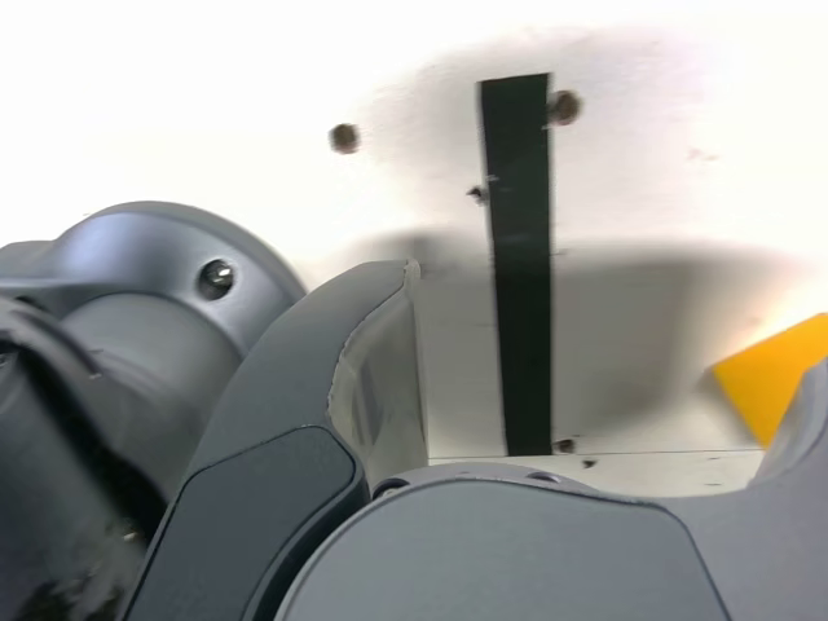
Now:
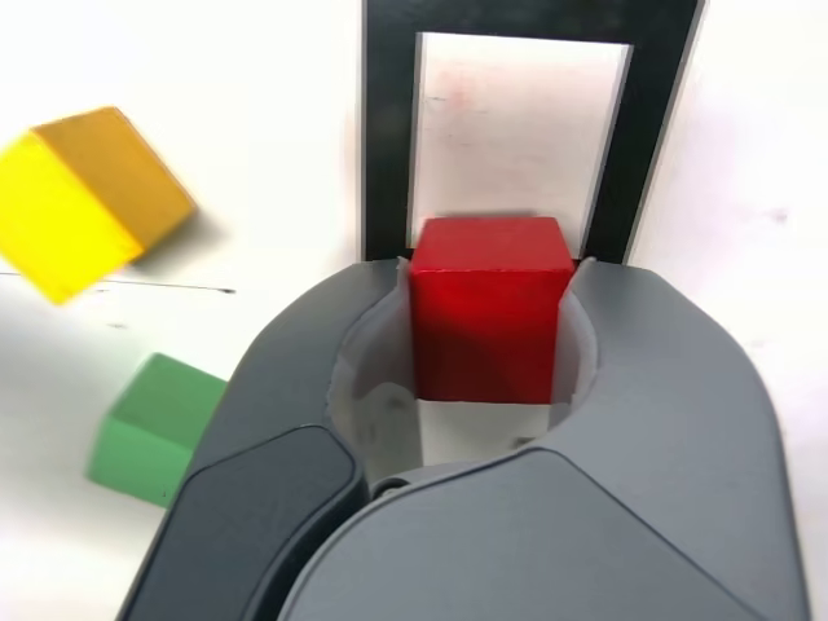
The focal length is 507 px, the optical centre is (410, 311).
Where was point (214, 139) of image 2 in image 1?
out of view
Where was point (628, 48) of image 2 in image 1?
out of view
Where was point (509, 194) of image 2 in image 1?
out of view
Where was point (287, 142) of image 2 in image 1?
out of view
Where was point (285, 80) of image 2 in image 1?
out of view
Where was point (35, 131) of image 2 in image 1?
out of view
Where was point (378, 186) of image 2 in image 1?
out of view
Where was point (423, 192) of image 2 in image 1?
out of view
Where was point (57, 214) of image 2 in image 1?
out of view
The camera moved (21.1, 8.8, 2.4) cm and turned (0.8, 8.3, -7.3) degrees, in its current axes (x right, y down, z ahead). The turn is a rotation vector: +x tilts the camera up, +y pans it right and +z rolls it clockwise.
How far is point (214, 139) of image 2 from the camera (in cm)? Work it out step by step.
Same point in image 1: out of view, so can't triangulate
Depth ≈ 16.7 cm
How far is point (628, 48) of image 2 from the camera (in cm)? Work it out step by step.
Same point in image 1: out of view, so can't triangulate
Depth ≈ 14.9 cm
